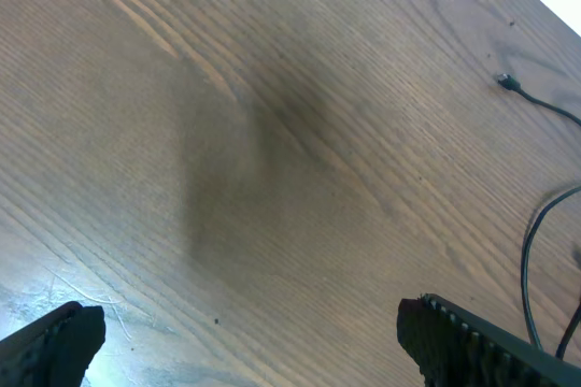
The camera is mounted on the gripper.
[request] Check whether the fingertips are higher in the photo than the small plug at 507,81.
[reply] No.
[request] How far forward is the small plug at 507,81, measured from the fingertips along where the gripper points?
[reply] 32.4 cm forward.
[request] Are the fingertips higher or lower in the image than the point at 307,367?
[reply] Higher.
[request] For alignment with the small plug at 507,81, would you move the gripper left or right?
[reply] Right.
